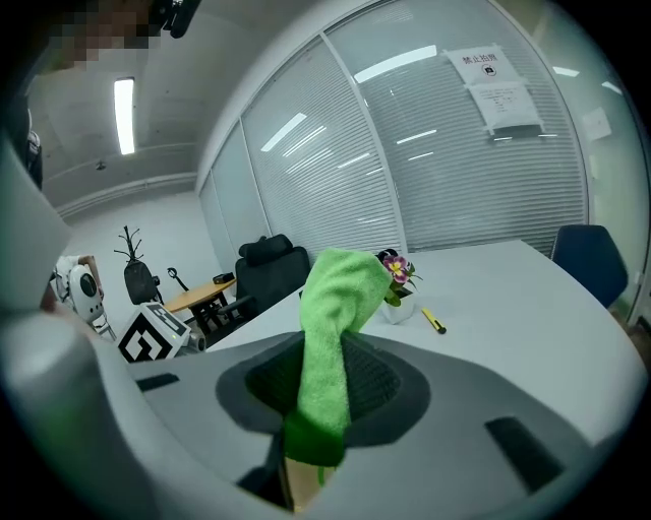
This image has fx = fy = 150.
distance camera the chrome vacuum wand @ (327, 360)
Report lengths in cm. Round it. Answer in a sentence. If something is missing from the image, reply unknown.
unknown
